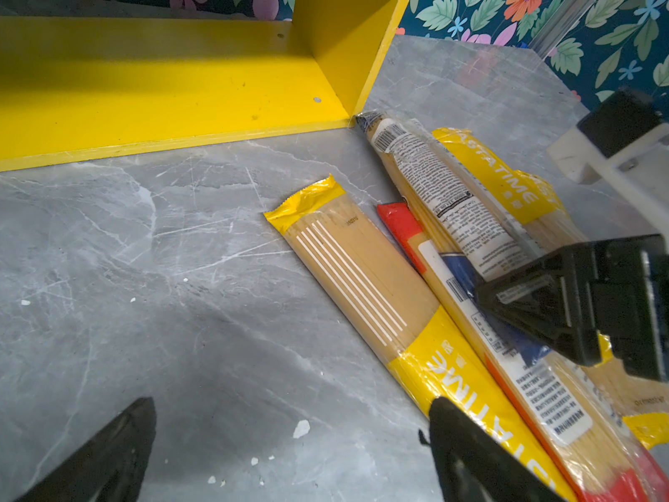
relative depth the surface at (350, 71) wrt the surface at (28, 218): 0.141 m
distance from camera to the surface at (168, 447): 0.164 m
yellow PASTATIME bag (x, y): (365, 279)
